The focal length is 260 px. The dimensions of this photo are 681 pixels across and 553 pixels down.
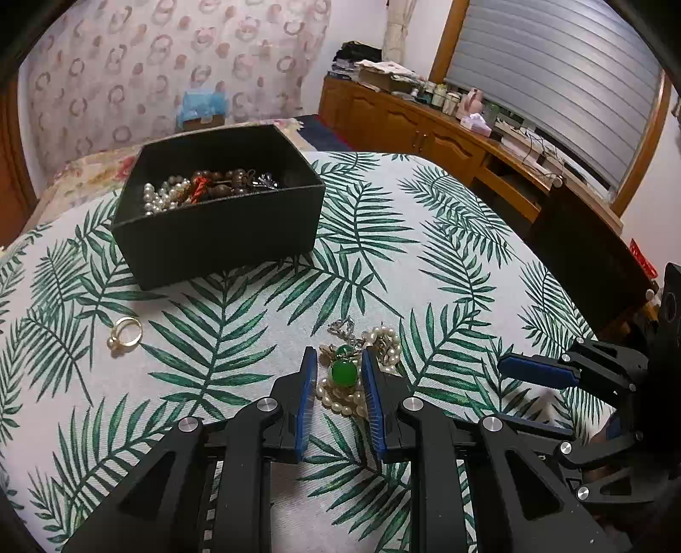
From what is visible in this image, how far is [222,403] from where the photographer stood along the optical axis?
0.113m

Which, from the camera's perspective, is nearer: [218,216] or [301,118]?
[218,216]

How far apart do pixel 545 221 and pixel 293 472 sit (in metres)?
0.820

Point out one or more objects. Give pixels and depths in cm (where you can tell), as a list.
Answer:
- worktop (460,238): 24.8 cm
- black box (221,238): 14.1 cm
- gold ring (126,333)
- pearl necklace (346,410)

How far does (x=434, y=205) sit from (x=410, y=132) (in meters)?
1.296

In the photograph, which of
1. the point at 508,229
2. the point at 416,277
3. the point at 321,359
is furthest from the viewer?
the point at 508,229

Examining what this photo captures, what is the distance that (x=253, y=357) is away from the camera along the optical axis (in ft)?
0.434

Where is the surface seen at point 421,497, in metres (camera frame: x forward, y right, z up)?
(0.044, 0.019, -0.048)

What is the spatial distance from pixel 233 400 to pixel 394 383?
0.080 metres

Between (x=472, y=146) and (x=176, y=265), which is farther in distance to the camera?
(x=472, y=146)

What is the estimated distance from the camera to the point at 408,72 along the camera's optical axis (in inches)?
48.36

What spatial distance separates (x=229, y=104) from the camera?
1.449m

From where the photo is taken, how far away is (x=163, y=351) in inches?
4.73

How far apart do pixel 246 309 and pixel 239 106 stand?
2051 millimetres

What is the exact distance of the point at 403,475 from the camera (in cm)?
10.7

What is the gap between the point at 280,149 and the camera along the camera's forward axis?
0.653 ft

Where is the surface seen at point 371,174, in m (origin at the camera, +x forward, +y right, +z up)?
(0.294, 0.038, 0.140)

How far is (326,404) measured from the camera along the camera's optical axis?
0.123 meters
